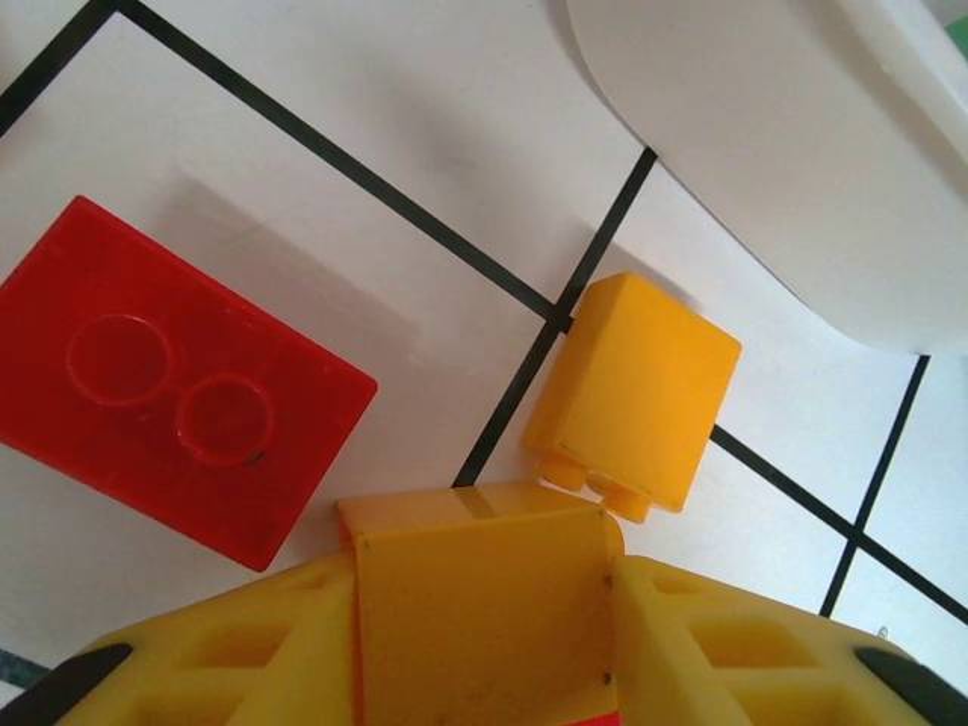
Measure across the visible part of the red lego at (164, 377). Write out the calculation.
True size ≈ 3.2 cm
Endpoints: (95, 487), (222, 286)
Size in the image = √((222 - 95)² + (487 - 286)²) = 238 px
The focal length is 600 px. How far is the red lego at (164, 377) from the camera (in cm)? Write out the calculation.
Depth = focal length · true size / size in the image = 600 · 3.2 / 238 = 8.1 cm
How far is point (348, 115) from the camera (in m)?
0.115
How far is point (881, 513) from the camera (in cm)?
15.5
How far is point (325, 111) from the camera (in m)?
0.113
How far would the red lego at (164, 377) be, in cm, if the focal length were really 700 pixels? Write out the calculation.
Depth = focal length · true size / size in the image = 700 · 3.2 / 238 = 9.4 cm
